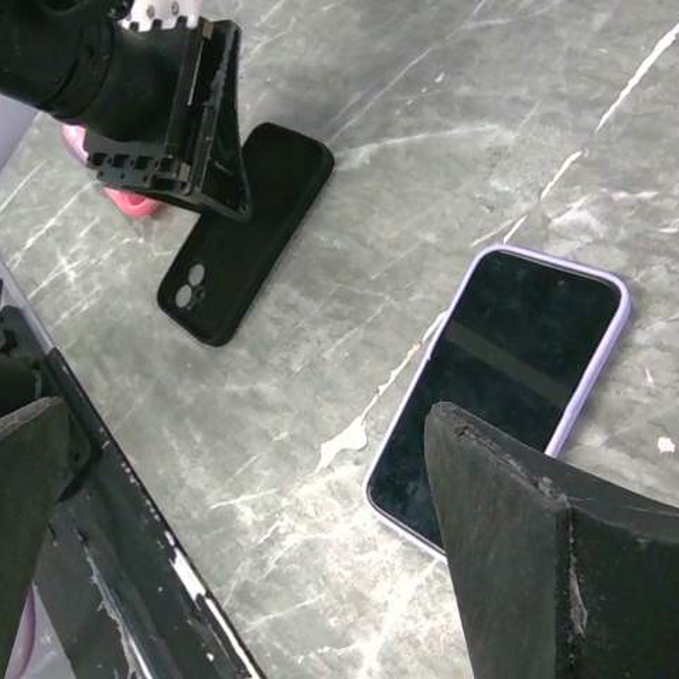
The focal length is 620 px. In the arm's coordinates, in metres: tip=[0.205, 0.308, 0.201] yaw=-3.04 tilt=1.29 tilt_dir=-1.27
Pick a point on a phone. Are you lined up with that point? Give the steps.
Phone: at (526, 335)
Going straight down, the gripper lands at: (486, 488)
Error right in the picture ≈ 0.031 m
Error up in the picture ≈ 0.067 m
Picture right, in the arm's axes = (cos(yaw), sin(yaw)) = (cos(-3.04), sin(-3.04)) = (-0.995, -0.101)
Picture up, in the arm's axes = (-sin(yaw), cos(yaw)) = (0.101, -0.995)
Move = error right · picture right + error up · picture up = 0.031 · (-0.995, -0.101) + 0.067 · (0.101, -0.995) = (-0.024, -0.070) m
Target = tip + move = (0.205, 0.308) + (-0.024, -0.070) = (0.181, 0.238) m
Distance to move = √((-0.024)² + (-0.070)²) = 0.074 m
Lined up (within 0.02 m)? 0.074 ≥ 0.02, so no
